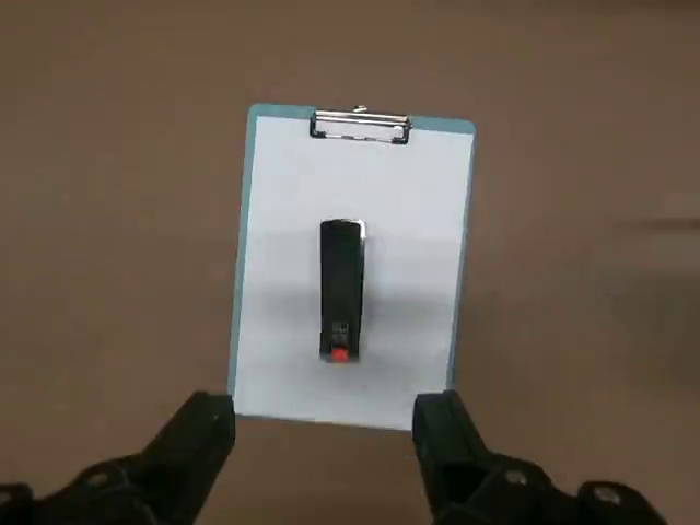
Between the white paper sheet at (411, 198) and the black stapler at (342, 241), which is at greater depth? The white paper sheet
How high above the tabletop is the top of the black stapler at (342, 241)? 9.4 centimetres
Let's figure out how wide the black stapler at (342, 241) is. 3.3 centimetres
